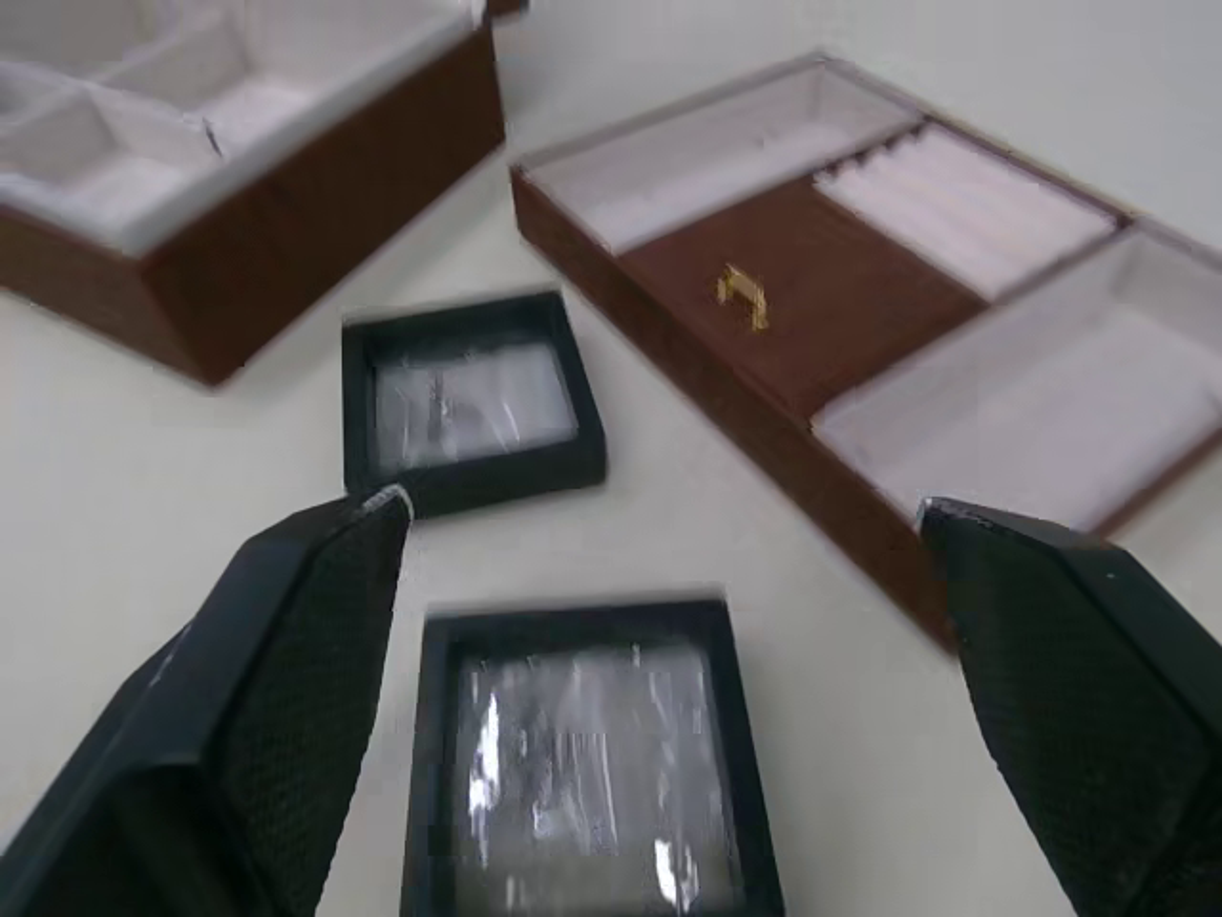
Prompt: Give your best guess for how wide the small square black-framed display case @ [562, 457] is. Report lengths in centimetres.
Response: 6.5 centimetres

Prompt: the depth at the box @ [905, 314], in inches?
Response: 8.5 inches

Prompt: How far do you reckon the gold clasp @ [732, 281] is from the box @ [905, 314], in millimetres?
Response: 51 millimetres

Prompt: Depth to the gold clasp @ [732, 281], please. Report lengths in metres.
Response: 0.221 metres

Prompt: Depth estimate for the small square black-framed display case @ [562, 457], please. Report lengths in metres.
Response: 0.194 metres

